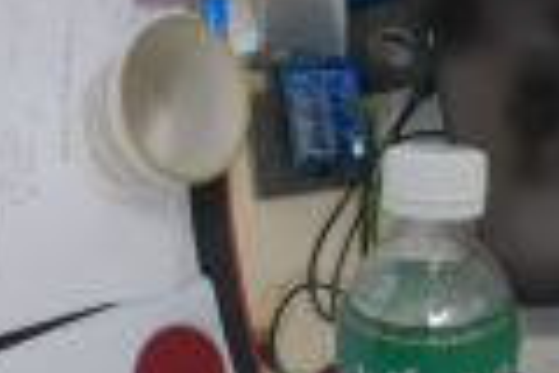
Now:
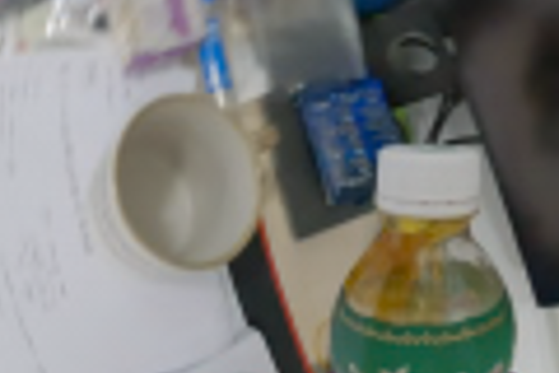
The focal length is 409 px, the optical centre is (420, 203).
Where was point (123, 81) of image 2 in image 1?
[131, 7]
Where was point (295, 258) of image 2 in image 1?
[254, 217]
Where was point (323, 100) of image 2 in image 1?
[303, 72]
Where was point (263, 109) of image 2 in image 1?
[247, 67]
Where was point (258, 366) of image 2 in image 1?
[204, 316]
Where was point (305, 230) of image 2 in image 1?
[267, 192]
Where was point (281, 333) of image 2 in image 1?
[231, 288]
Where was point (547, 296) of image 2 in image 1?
hidden
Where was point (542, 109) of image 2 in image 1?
[509, 106]
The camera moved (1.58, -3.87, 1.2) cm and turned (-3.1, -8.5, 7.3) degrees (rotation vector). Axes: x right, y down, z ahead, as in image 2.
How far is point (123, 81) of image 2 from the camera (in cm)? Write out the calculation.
Same point in image 1: (131, 7)
Lens distortion: too large to triangulate
Estimated depth: about 20.8 cm
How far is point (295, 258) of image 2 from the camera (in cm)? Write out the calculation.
Same point in image 1: (254, 217)
Lens distortion: too large to triangulate
Estimated depth: about 34.2 cm
